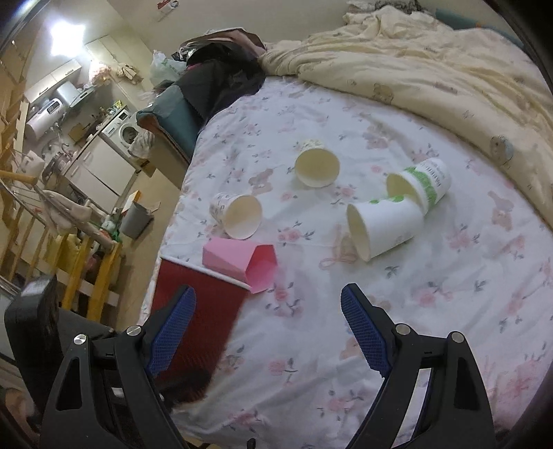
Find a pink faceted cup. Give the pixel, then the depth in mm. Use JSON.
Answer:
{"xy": [242, 265], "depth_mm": 244}

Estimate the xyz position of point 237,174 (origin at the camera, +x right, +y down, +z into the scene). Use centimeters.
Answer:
(-6.4, -11.8, 44.1)

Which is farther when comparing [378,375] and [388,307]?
[388,307]

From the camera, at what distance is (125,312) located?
111.3 cm

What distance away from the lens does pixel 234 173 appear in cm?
44.8

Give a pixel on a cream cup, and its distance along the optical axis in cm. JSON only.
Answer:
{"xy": [316, 167], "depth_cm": 31.4}

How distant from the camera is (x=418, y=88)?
0.269 m

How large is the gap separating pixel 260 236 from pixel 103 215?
241.2 centimetres

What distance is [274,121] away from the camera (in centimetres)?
50.7

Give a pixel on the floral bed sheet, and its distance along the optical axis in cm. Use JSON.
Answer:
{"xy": [432, 293], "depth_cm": 18.2}

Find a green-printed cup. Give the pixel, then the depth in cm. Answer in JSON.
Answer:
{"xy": [422, 183], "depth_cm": 19.7}

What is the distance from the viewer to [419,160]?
0.878ft

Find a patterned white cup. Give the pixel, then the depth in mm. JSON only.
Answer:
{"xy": [238, 214], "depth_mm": 313}

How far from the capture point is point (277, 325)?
246mm

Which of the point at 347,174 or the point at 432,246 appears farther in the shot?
the point at 347,174

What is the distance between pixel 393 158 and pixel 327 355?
1.049ft

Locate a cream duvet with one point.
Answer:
(432, 69)

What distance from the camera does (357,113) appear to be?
0.402 m

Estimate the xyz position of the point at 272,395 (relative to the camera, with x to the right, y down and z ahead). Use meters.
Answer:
(0.005, 0.188, 0.187)

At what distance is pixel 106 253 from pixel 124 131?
182.4 cm

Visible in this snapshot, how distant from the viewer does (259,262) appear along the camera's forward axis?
289 mm

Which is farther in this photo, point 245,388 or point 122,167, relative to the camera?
point 122,167

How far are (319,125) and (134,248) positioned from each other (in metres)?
1.565
